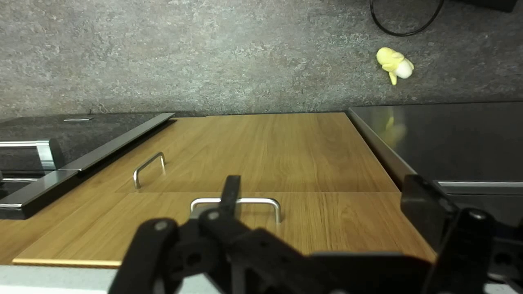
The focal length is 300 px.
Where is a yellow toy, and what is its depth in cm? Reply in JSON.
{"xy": [396, 64], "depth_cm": 91.6}
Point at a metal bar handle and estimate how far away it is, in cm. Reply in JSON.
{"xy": [48, 147], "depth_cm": 59.4}
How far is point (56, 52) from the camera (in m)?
1.071
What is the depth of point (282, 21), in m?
0.953
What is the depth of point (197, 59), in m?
1.020
